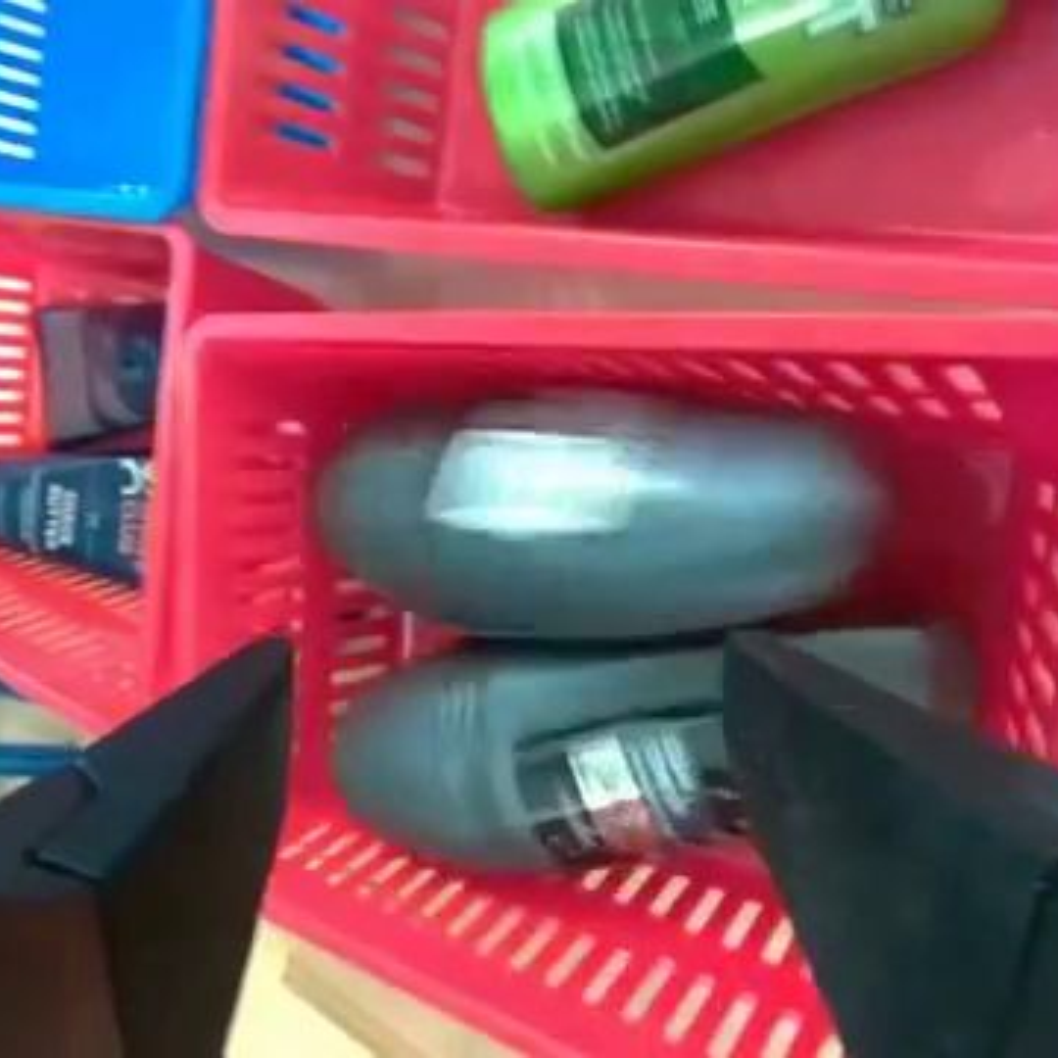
Shifting the red basket at (1024, 180) onto where the green bottle at (633, 83) is means going, along the camera's axes, 5.8 centimetres to the left, 1.9 centimetres up and 0.9 centimetres forward.
To reach the grey rounded bottle at (574, 515), the red basket at (1024, 180) would have to move horizontally in the image, toward the left.
In image terms, the vertical direction the red basket at (1024, 180) must move to reach the grey rounded bottle at (574, 515) is down.
